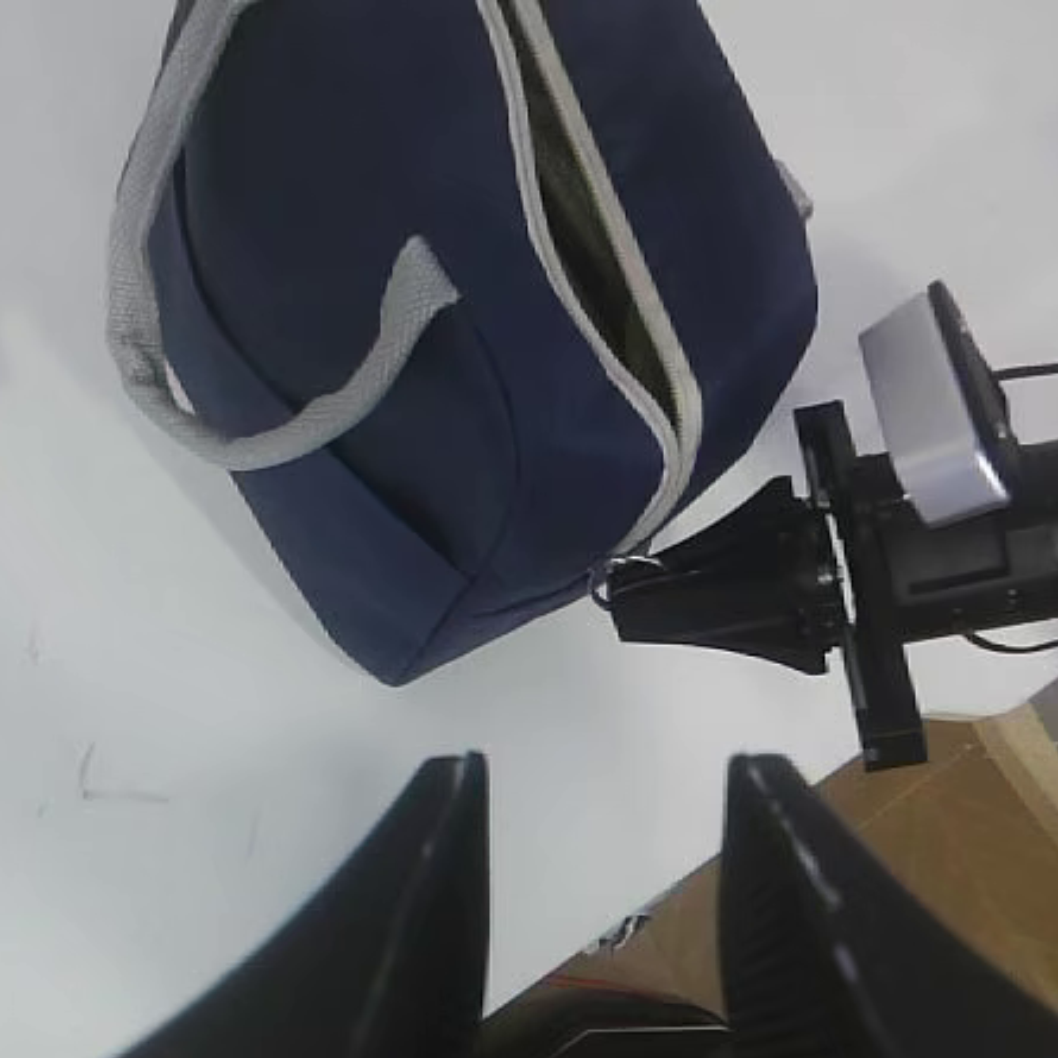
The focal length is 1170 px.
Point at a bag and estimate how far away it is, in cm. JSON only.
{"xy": [462, 260], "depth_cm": 29.0}
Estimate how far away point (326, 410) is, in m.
0.323
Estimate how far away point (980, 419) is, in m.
0.295
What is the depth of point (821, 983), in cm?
8.1
